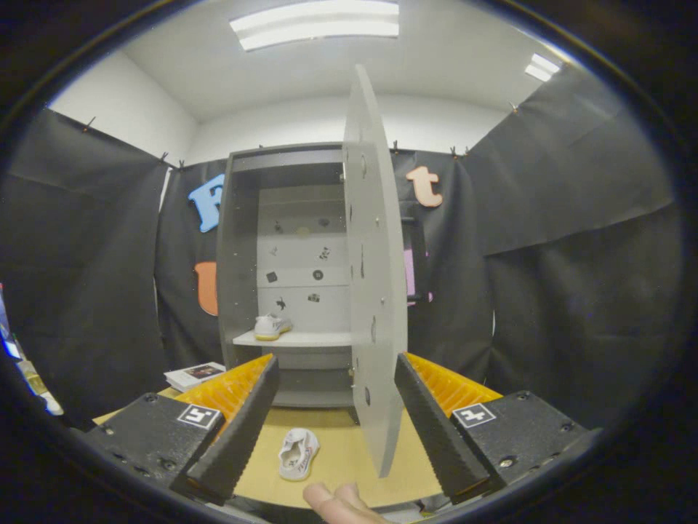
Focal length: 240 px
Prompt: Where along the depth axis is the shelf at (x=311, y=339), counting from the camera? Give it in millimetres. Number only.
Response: 641

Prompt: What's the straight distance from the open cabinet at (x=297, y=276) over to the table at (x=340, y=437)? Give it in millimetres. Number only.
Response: 645

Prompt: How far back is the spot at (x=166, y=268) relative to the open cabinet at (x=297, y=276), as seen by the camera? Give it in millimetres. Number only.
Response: 138

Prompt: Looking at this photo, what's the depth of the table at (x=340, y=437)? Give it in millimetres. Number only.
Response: 494

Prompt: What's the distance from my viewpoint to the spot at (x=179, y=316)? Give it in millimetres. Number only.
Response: 971

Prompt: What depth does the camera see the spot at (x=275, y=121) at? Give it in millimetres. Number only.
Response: 1628

